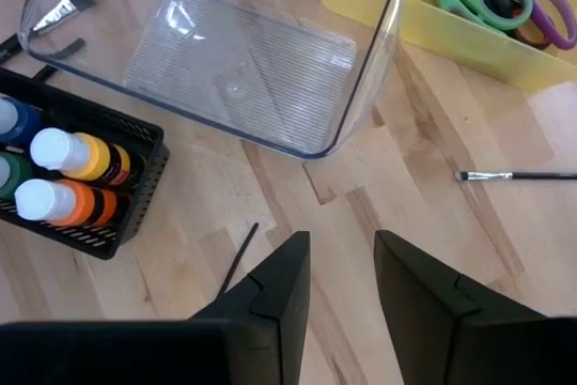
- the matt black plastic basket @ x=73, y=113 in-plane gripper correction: Left 0.229 m, up 0.012 m.
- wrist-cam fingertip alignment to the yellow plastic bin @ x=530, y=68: Right 0.168 m, up 0.050 m.
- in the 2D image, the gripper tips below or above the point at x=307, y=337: Above.
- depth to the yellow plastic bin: 0.291 m.
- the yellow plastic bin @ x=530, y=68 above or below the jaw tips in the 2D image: Above.
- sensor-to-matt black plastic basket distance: 0.308 m.
